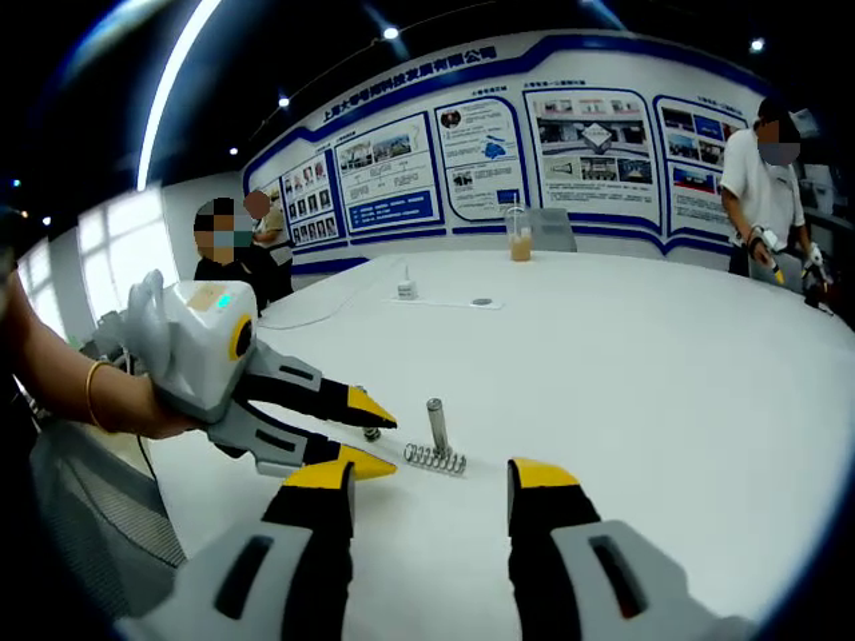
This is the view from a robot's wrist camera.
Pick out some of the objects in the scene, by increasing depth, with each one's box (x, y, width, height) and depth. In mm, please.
1. metal spring: [403, 443, 63, 32], 224 mm
2. gray mesh chair: [530, 208, 47, 44], 1596 mm

